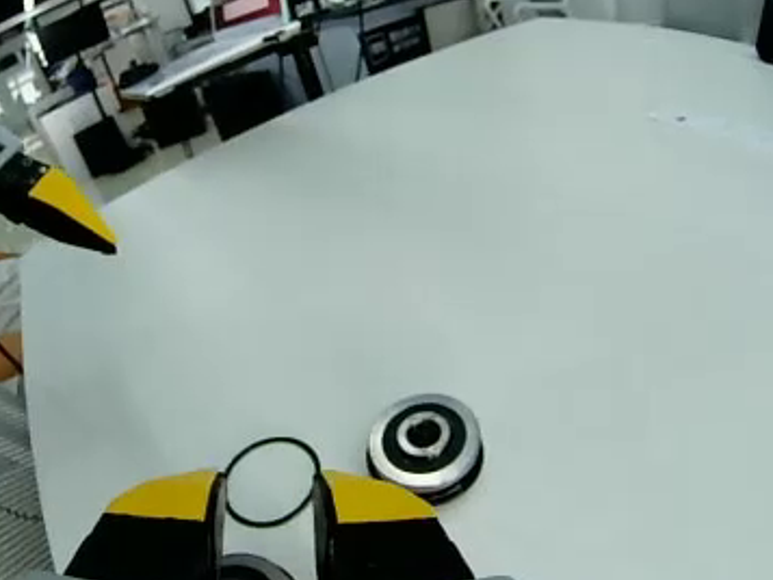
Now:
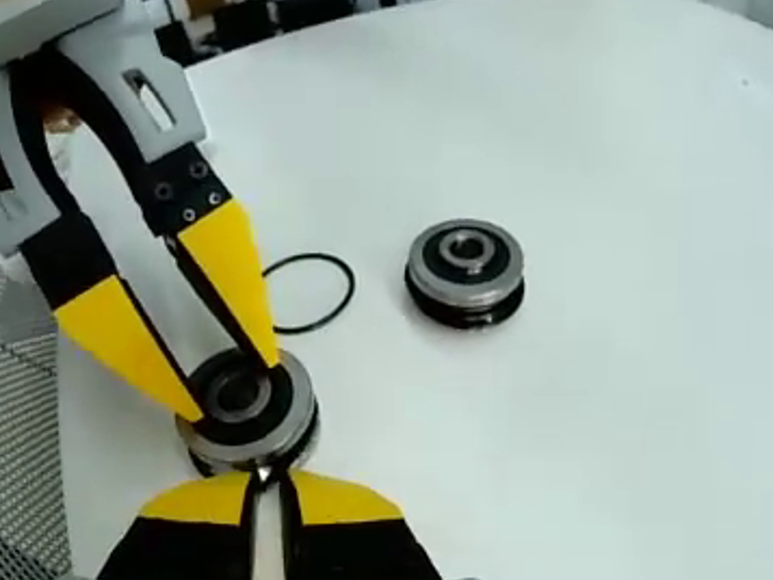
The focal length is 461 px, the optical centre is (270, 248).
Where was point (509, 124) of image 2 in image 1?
[453, 241]
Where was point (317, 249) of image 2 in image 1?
[276, 433]
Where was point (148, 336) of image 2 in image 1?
hidden
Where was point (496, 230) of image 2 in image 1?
[449, 403]
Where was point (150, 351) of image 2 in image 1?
out of view
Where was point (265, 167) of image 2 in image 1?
[211, 329]
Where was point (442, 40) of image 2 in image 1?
[372, 136]
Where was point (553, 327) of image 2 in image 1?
[517, 484]
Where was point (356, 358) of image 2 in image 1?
hidden
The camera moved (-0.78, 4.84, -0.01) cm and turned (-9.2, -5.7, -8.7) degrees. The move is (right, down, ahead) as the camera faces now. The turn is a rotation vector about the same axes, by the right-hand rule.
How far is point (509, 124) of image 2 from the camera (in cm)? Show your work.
Match in image 1: (453, 241)
Lens distortion: too large to triangulate
Estimated depth ≈ 24.1 cm
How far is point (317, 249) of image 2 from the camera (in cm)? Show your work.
Match in image 1: (276, 433)
Lens distortion: too large to triangulate
Estimated depth ≈ 20.0 cm
